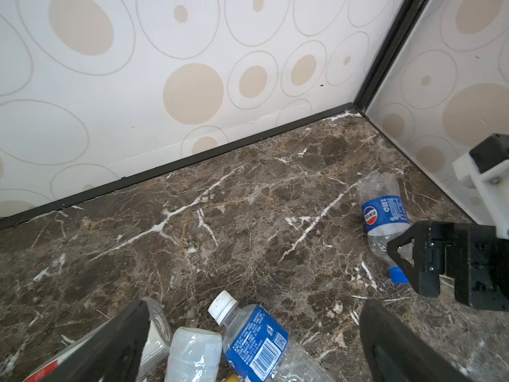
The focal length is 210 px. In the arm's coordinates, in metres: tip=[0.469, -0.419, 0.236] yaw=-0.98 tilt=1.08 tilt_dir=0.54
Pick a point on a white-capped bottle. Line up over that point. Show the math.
White-capped bottle: pixel (254, 344)
Going straight down, the gripper lands at: (240, 334)
Gap right in the picture ~ 0.014 m
Gap up in the picture ~ -0.007 m
Picture right, in the arm's axes = (cos(yaw), sin(yaw)) = (cos(-0.98), sin(-0.98)) = (0.557, -0.830)
Picture up, in the arm's axes = (-sin(yaw), cos(yaw)) = (0.830, 0.557)
Move = gap right * picture right + gap up * picture up = 0.014 * (0.557, -0.830) + (-0.007) * (0.830, 0.557) = (0.002, -0.016) m
Goal = tip + move = (0.469, -0.419) + (0.002, -0.016) = (0.471, -0.435) m
Length of the move = sqrt(0.002**2 + (-0.016)**2) = 0.016 m
Lined up before the move (within 0.02 m)? 0.016 < 0.02, so yes
